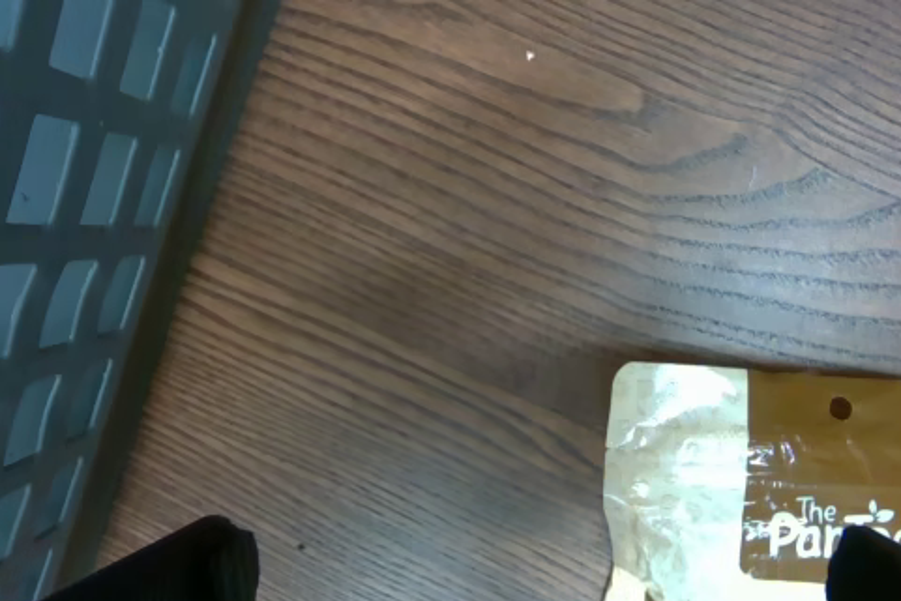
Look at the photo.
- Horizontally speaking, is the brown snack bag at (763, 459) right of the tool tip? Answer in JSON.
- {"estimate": true}
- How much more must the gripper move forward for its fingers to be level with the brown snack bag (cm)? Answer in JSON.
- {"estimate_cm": 8.4}
